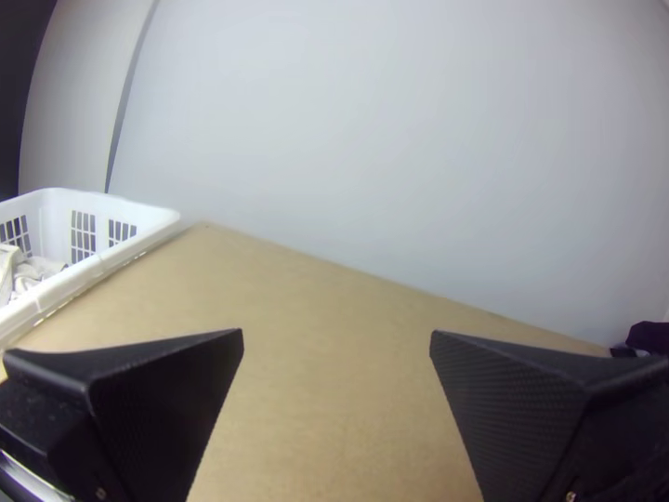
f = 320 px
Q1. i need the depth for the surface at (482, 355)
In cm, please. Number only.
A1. 7.4

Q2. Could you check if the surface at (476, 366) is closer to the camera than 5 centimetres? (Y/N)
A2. N.

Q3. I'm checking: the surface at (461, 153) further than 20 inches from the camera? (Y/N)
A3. Y.

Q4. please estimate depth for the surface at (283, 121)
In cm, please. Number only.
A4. 62.1

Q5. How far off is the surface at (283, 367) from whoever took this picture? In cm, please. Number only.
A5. 27.6

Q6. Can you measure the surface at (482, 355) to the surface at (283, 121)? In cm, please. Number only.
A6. 63.8

